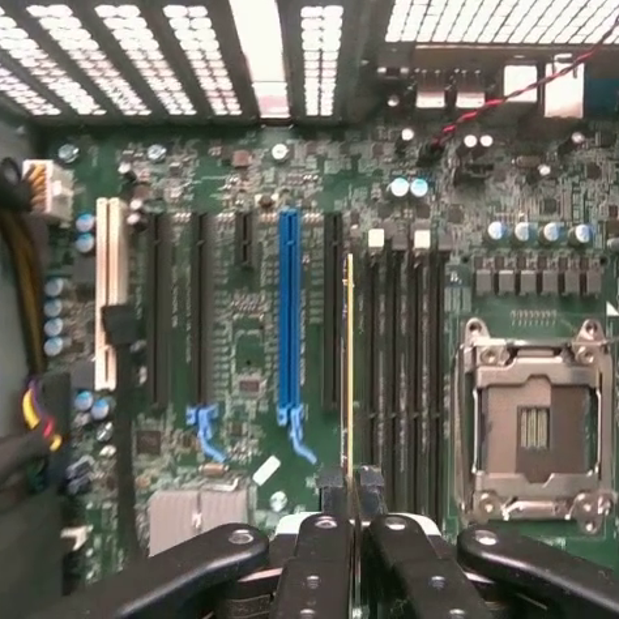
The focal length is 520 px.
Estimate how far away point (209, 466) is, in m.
0.243
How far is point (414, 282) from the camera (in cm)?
24.3
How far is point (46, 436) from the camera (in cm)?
19.4
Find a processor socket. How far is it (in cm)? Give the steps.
Pixel: (534, 397)
Edges: (535, 341), (535, 519)
Span in the image = 519 − 341 = 178 px
True span ≈ 8.4 cm
Distance = focal length × true span ÷ span in the image = 520 × 8.4 ÷ 178 = 24.5 cm
